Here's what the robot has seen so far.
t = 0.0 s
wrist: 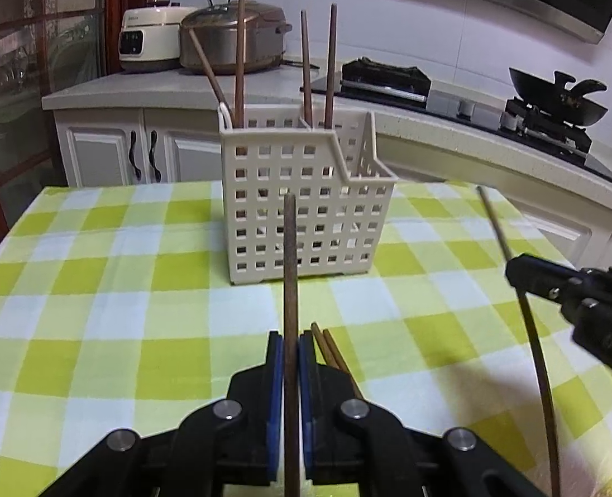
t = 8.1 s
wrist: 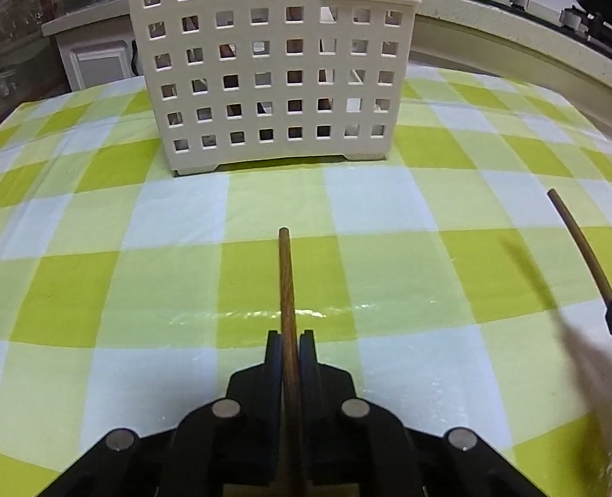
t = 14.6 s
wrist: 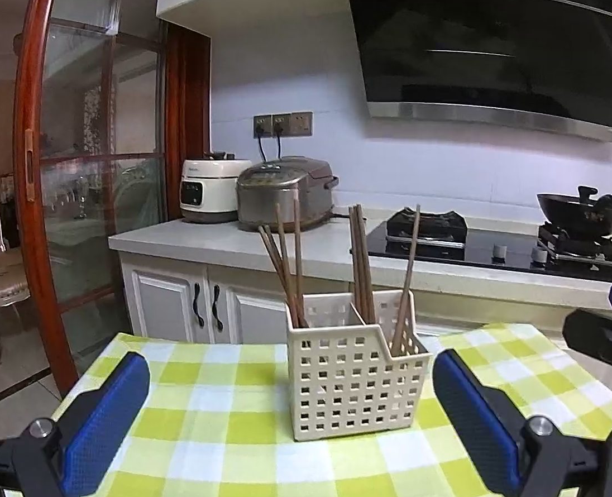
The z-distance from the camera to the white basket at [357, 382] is 325 millimetres.
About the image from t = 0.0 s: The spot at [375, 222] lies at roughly 313 millimetres from the camera.
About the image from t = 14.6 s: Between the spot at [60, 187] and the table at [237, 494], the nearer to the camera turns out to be the table at [237, 494].
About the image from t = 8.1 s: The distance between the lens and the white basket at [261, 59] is 156 millimetres.
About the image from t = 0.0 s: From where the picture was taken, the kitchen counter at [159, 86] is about 698 millimetres away.
